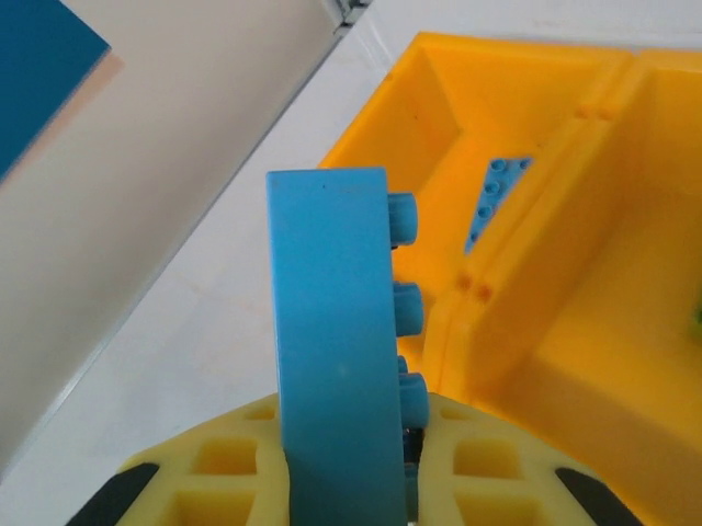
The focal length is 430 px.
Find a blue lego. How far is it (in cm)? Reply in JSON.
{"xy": [349, 395], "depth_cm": 6.5}
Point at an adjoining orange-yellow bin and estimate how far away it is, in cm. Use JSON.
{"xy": [556, 331], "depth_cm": 21.5}
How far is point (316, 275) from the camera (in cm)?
6.6
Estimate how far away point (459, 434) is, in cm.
7.1
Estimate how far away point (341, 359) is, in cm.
6.5
